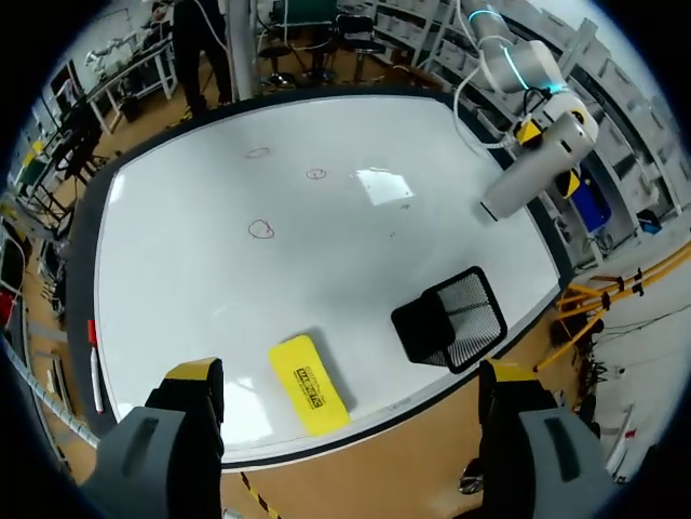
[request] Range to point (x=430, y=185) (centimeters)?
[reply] around 36 centimeters
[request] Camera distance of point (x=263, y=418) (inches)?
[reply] around 8 inches
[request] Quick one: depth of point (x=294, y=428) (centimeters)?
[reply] around 21 centimeters
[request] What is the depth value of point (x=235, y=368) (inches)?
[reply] around 9 inches
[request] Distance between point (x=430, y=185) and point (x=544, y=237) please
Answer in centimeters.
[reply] around 31 centimeters
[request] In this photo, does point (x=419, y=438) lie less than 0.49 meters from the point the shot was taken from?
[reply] no
